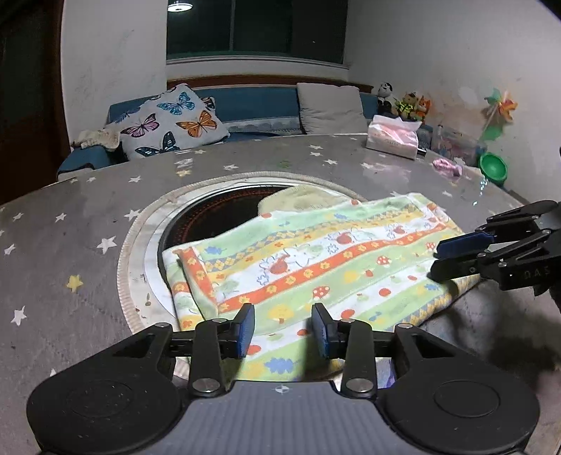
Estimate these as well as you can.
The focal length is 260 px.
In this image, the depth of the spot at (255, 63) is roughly 213.3 centimeters.
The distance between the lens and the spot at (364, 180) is 39.7 centimeters.
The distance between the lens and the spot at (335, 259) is 20.7 centimeters.
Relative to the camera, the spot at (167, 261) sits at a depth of 21.6 centimeters.
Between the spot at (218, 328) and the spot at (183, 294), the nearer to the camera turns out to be the spot at (218, 328).
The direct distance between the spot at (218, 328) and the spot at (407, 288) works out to 15.0 centimeters.
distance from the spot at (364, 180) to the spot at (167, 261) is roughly 31.0 centimeters
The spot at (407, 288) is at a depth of 18.3 centimeters.
